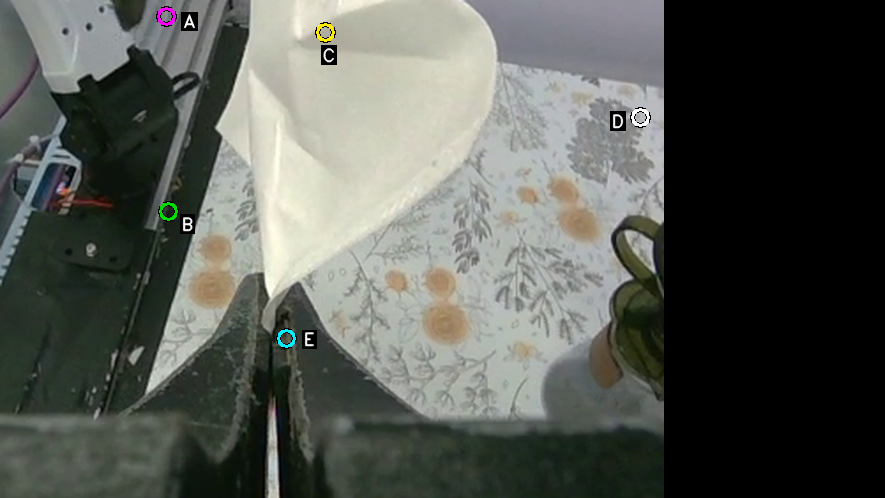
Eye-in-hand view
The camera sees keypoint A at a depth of 78.1cm.
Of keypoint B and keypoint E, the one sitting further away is keypoint B.
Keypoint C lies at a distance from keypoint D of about 74.9cm.
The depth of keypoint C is 11.1cm.
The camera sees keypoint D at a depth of 77.1cm.
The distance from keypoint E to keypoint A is 75.3cm.
